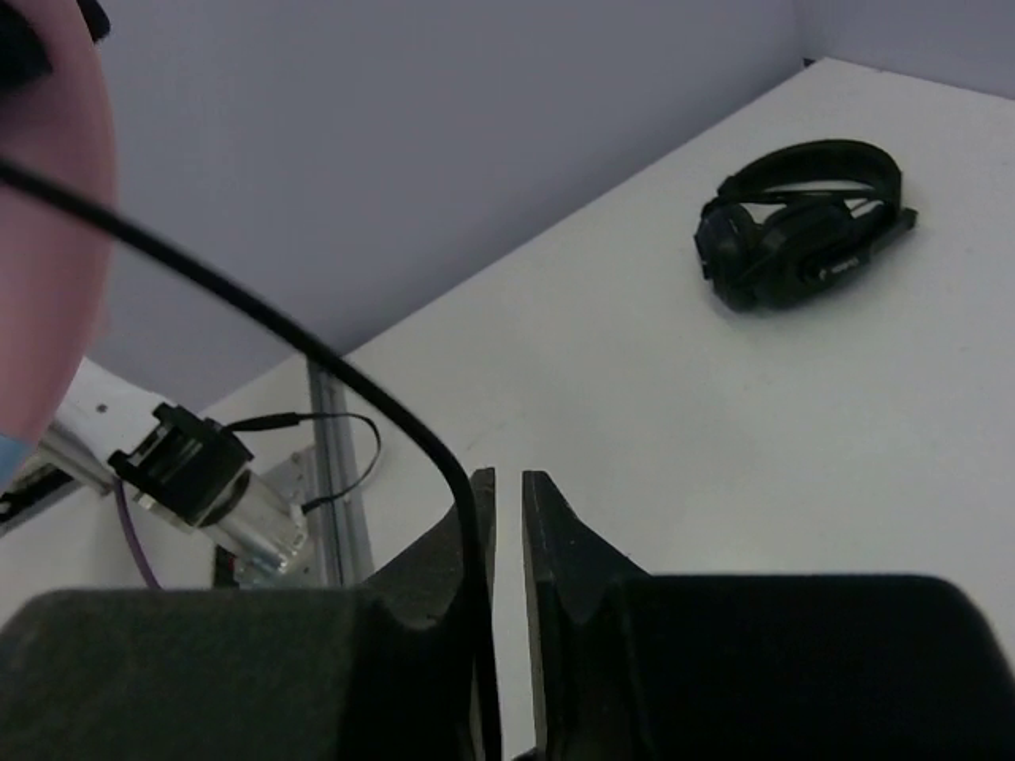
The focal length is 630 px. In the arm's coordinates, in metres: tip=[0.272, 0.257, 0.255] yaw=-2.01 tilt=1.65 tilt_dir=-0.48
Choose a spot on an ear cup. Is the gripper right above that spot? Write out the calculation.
Ear cup: pixel (727, 230)
Going straight down, the gripper lands: below the picture
Error right in the picture ≈ 0.106 m
Error up in the picture ≈ 0.355 m
Picture right, in the arm's axes = (cos(yaw), sin(yaw)) = (cos(-2.01), sin(-2.01)) = (-0.425, -0.905)
Picture up, in the arm's axes = (-sin(yaw), cos(yaw)) = (0.905, -0.425)
Move = error right · picture right + error up · picture up = 0.106 · (-0.425, -0.905) + 0.355 · (0.905, -0.425) = (0.276, -0.247) m
New position = tip + move = (0.272, 0.257) + (0.276, -0.247) = (0.548, 0.010) m
Distance to move = √(0.276² + (-0.247)²) = 0.370 m
Lined up (within 0.02 m)? 0.370 ≥ 0.02, so no
